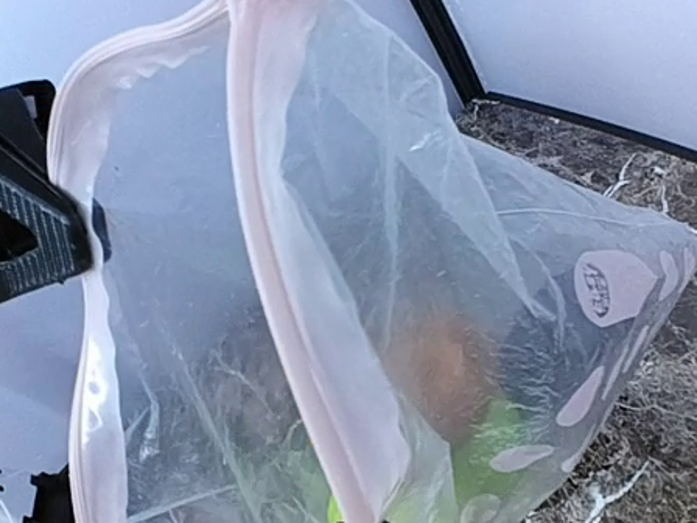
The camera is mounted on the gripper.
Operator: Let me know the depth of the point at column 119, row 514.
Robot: Looks like 12.8 centimeters.
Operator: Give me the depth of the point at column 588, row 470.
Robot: I'd say 35.1 centimeters.
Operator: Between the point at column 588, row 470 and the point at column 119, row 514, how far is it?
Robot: Approximately 34.3 centimeters.
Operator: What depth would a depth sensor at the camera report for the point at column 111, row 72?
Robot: The depth is 10.7 centimeters.
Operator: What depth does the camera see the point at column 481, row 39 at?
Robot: Maybe 67.6 centimeters.
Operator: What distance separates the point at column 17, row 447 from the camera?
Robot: Approximately 61.3 centimeters.
